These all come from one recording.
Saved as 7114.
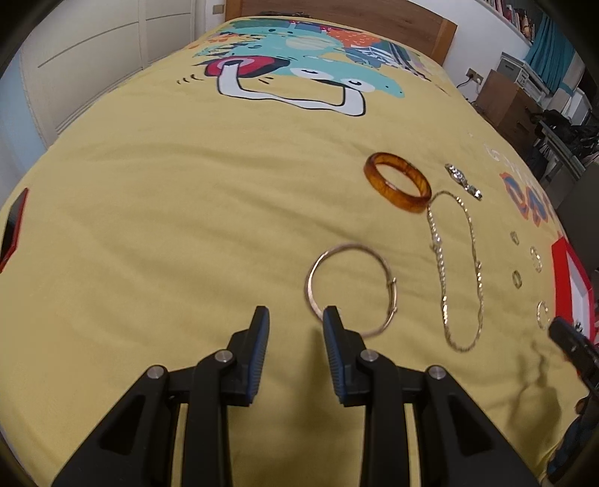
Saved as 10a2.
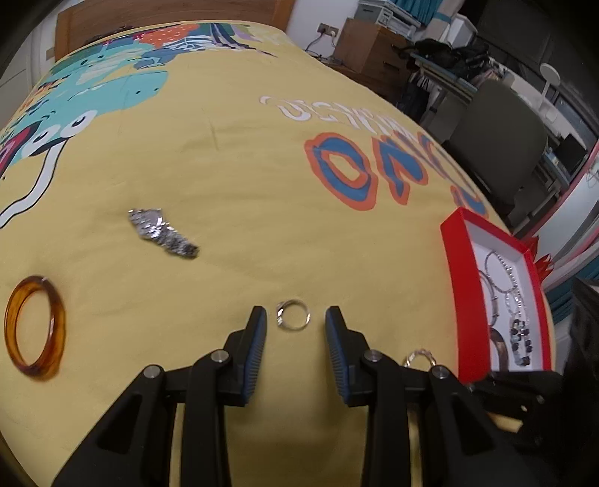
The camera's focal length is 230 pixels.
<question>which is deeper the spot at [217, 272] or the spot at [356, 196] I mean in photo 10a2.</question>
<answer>the spot at [356, 196]</answer>
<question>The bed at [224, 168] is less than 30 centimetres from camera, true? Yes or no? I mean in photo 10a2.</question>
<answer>yes</answer>
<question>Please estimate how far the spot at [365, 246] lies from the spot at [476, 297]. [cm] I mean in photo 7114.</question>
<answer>11.9 centimetres</answer>
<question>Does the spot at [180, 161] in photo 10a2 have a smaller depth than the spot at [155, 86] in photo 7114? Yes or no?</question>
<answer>yes</answer>
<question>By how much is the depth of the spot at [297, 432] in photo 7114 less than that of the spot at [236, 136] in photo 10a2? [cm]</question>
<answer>10.4 centimetres</answer>
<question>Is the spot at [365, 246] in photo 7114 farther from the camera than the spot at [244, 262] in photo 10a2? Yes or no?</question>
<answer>yes</answer>
